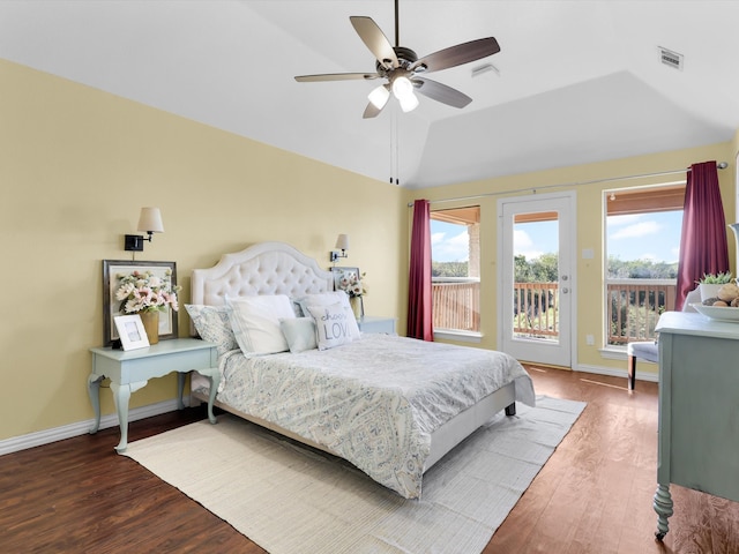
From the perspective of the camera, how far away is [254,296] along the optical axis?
3.66m

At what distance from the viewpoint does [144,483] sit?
2178 mm

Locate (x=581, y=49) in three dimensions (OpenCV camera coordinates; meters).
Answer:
(1.83, -1.97, 3.33)

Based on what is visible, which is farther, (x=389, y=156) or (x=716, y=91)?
(x=389, y=156)

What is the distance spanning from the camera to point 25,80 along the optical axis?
261 centimetres

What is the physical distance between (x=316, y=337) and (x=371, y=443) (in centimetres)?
136

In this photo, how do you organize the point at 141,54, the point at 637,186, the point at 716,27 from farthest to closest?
the point at 637,186 > the point at 141,54 > the point at 716,27

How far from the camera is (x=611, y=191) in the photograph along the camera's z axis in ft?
15.0

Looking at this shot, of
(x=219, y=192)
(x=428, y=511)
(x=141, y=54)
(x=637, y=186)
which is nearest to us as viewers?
(x=428, y=511)

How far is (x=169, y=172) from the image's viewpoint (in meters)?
3.33

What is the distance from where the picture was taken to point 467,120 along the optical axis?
4820 millimetres

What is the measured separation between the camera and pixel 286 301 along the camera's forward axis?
3615 mm

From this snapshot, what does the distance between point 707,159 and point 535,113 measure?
5.81 feet

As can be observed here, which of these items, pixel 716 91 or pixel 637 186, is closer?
pixel 716 91

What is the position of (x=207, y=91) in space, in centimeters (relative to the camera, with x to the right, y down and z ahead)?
(-141, -161, 335)

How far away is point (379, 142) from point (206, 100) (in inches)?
86.8

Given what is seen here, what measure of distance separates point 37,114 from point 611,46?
14.6ft

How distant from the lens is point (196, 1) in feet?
8.93

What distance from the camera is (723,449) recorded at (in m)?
1.60

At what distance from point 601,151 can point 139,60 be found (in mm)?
4696

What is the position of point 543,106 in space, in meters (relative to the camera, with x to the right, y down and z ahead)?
(1.94, -1.90, 4.32)

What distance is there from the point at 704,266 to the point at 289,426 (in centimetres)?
419

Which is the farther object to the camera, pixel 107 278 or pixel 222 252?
pixel 222 252
